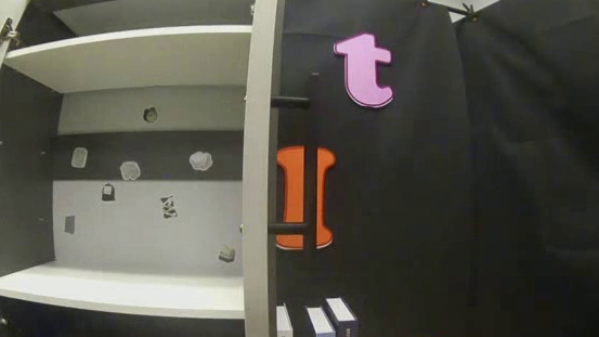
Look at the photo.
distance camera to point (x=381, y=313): 0.994 m
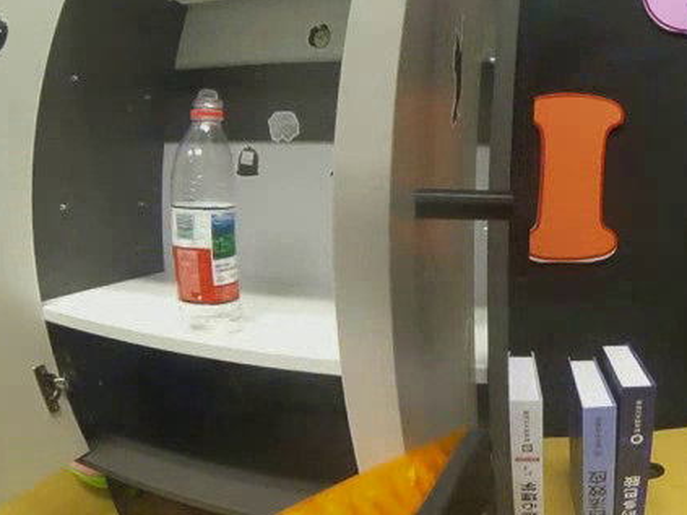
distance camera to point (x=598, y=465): 0.495 m
